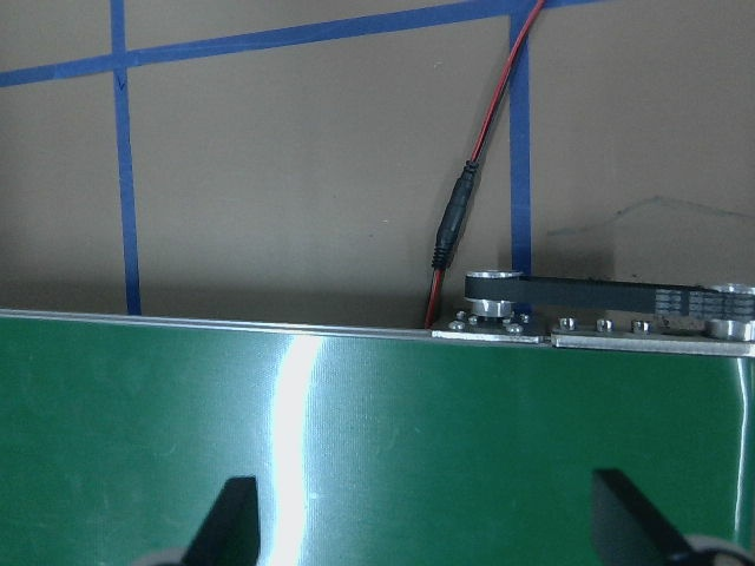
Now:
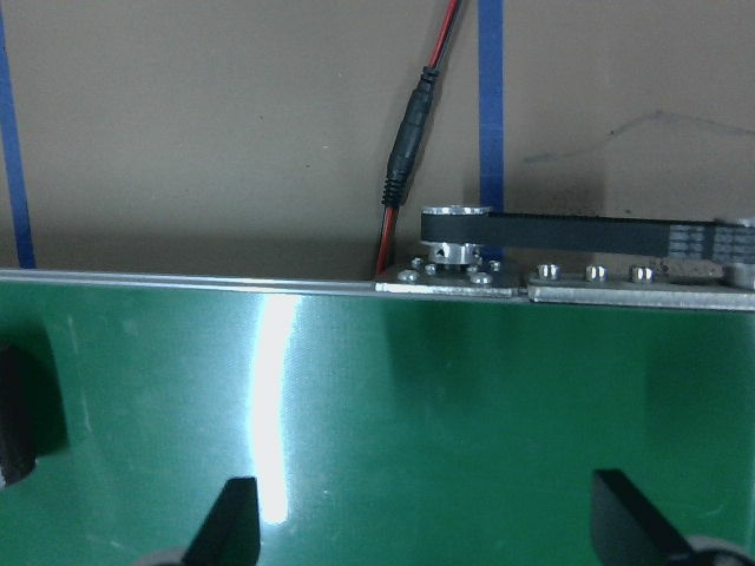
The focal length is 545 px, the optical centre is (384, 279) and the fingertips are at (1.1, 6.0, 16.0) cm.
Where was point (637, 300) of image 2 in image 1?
[636, 346]
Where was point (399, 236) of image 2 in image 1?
[445, 293]
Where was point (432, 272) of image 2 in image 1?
[474, 323]
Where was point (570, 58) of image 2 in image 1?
[584, 155]
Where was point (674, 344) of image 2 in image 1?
[666, 381]
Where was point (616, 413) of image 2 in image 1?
[620, 435]
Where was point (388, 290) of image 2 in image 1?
[441, 336]
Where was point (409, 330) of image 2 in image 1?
[447, 367]
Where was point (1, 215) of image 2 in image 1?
[116, 271]
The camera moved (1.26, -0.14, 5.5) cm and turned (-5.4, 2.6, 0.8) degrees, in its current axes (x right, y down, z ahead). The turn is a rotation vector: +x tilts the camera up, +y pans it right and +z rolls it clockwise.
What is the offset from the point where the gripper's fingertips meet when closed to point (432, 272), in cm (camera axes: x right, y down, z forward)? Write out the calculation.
Same point in image 1: (474, 323)
Lens distortion: small
Corrected for the turn = (474, 323) rotated by (5.4, -2.6, -0.8) degrees = (449, 270)
Disparity in x = 449 − 432 = 17 px
Pixels from centre = 449 − 384 = 65 px
Depth = (focal length × move right − pixels from centre × move ahead) / disparity = (545 × 1.26 − 65 × 5.5) / 17 = (686.7 − 357.5) / 17 = 329.2 / 17 = 19.4 cm
Right of the camera = (x − centre x) × depth / focal length = (432 − 384) × 19.4 / 545 = 1.7 cm
Down from the camera = (y − centre y) × depth / focal length = (272 − 279) × 19.4 / 545 = -0.2 cm
Offset = (right, down, depth) − fingertips = (1.7, -0.2, 19.4) − (1.1, 6.0, 16.0) = (0.6, -6.2, 3.4) cm
If I closed now, would that point be between the fingertips? no
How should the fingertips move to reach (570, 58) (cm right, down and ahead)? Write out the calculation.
Same point in image 1: (584, 155)
Lens distortion: small
Corrected for the turn = (584, 155) rotated by (5.4, -2.6, -0.8) degrees = (559, 99)
Disparity in y = 99 − 58 = 41 px
Pixels from centre = 99 − 279 = -180 px
Depth = (focal length × move down − pixels from centre × move ahead) / disparity = (545 × (-0.14) − (-180) × 5.5) / 41 = (-76.3 − (-990)) / 41 = 913.7 / 41 = 22.3 cm
Right of the camera = (x − centre x) × depth / focal length = (570 − 384) × 22.3 / 545 = 7.6 cm
Down from the camera = (y − centre y) × depth / focal length = (58 − 279) × 22.3 / 545 = -9.0 cm
Offset = (right, down, depth) − fingertips = (7.6, -9.0, 22.3) − (1.1, 6.0, 16.0) = (6.5, -15.0, 6.3) cm
If I closed now, would that point be between the fingertips? no
